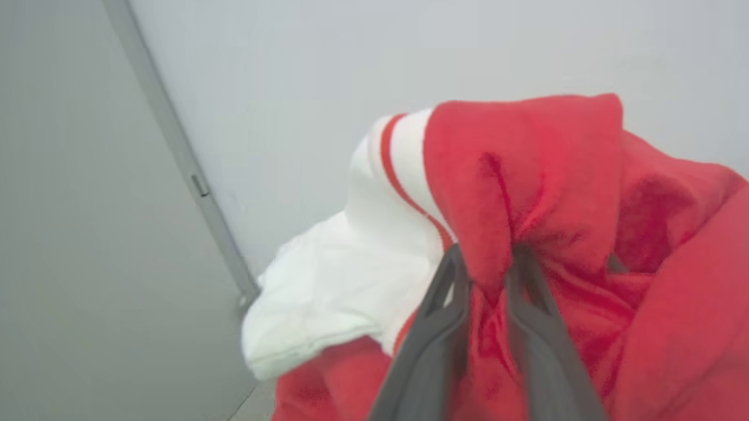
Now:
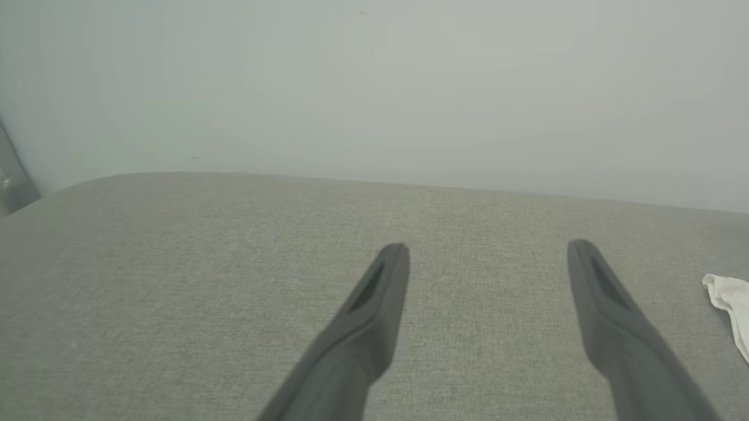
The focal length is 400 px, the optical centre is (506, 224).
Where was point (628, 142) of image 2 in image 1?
out of view
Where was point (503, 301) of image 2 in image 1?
out of view
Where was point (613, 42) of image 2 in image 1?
out of view
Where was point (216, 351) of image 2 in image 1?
out of view
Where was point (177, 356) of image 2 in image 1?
out of view
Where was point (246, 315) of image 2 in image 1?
out of view
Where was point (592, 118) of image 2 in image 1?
out of view
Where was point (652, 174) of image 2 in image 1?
out of view
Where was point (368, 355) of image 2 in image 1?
on the gripper
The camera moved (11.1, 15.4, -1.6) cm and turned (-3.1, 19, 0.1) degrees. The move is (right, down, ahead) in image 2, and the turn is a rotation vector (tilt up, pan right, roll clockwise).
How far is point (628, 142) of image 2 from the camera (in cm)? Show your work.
In image 1: out of view, so can't triangulate
Depth: about 65.1 cm
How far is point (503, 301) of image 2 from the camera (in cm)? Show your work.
In image 1: out of view, so can't triangulate
Depth: about 29.6 cm
